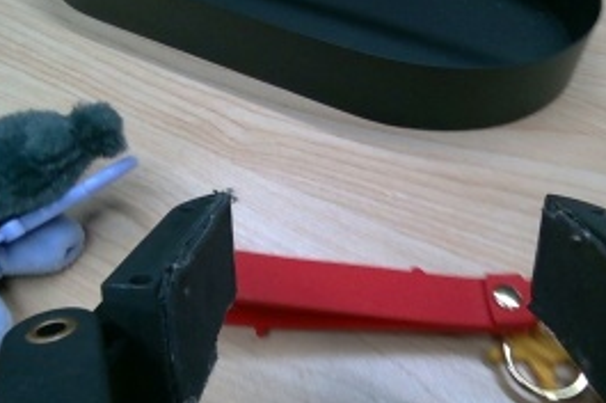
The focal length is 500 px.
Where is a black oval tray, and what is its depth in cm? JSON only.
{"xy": [424, 30], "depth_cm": 24.6}
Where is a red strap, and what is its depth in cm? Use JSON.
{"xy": [300, 294], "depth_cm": 13.1}
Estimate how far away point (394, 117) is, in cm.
19.8
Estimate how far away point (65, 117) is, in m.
0.14
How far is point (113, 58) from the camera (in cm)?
22.3
